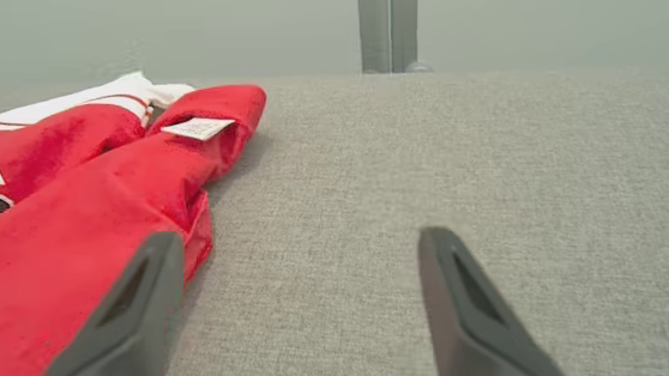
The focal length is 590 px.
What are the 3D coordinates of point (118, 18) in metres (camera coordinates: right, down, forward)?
(-0.299, -0.235, 0.794)

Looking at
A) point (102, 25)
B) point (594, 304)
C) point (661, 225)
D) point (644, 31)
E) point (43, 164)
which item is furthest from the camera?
point (102, 25)

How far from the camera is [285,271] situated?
26.0 centimetres

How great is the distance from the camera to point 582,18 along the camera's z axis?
731mm

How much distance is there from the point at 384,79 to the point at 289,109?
3.60 inches

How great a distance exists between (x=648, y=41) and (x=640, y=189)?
522 mm

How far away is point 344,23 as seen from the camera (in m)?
0.760

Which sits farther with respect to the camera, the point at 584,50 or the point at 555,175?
the point at 584,50

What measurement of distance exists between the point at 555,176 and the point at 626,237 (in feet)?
0.170

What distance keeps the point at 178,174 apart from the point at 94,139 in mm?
75

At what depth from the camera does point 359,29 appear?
0.769 m

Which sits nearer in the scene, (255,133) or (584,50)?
(255,133)

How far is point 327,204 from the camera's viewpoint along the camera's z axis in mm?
299

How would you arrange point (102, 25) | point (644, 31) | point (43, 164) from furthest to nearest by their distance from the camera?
1. point (102, 25)
2. point (644, 31)
3. point (43, 164)

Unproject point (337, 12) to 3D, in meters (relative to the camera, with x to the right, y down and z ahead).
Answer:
(0.002, -0.221, 0.754)

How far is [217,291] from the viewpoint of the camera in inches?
9.95

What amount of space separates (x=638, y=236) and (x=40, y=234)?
267 millimetres

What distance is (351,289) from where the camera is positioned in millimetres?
248

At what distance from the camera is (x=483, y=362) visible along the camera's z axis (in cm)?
8.1

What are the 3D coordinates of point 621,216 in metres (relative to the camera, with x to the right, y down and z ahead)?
(0.130, 0.013, 0.281)

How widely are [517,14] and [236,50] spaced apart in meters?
0.359

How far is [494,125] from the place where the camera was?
1.186 feet

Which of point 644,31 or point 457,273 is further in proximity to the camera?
point 644,31
